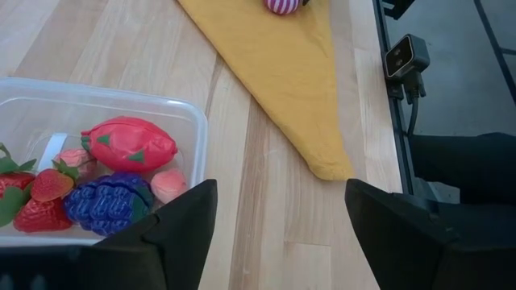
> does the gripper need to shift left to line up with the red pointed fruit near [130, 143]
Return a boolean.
True
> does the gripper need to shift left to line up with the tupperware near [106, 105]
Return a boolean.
True
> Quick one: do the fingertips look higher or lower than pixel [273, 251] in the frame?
Higher
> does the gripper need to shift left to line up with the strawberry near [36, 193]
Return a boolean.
True
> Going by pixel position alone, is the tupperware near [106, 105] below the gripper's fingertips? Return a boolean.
False
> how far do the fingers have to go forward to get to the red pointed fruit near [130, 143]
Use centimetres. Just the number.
9
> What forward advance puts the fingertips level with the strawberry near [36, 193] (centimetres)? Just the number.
6
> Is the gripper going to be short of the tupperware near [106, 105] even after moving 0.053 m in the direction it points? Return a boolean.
True
